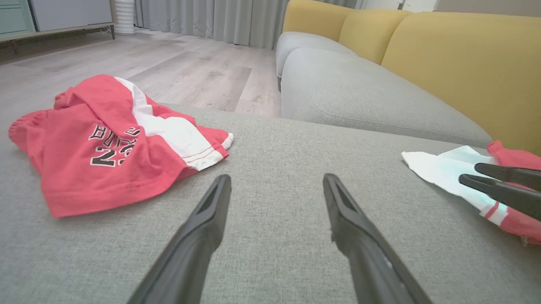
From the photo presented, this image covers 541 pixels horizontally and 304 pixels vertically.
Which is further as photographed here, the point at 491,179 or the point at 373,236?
the point at 491,179

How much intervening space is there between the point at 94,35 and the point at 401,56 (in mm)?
2840

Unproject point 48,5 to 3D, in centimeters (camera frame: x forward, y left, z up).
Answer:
(158.8, 153.0, 101.8)

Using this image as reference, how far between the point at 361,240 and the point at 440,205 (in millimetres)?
225

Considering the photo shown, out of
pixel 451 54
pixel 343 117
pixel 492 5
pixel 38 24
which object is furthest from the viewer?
pixel 38 24

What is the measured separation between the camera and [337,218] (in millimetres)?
81

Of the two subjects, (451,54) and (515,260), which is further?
(451,54)

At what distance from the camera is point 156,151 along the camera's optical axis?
208 mm

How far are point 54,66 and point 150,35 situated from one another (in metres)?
1.681

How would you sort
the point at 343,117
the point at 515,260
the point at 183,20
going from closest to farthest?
the point at 515,260 → the point at 343,117 → the point at 183,20

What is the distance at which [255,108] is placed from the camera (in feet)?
4.610

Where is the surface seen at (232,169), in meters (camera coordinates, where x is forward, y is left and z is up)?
(0.242, 0.039, -0.018)

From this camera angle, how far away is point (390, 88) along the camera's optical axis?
29.97 inches

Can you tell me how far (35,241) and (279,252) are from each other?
16.7cm

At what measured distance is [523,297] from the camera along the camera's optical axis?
0.516ft

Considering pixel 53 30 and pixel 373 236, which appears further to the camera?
pixel 53 30

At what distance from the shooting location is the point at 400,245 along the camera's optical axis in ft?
0.607

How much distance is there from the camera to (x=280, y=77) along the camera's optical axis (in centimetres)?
175.9

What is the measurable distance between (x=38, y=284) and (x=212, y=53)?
269.8 cm

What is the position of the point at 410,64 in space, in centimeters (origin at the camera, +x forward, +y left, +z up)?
(118.9, -71.7, 44.8)

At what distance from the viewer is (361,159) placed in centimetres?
29.4

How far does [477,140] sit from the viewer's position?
60.4 cm

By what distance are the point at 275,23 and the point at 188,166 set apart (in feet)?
11.544
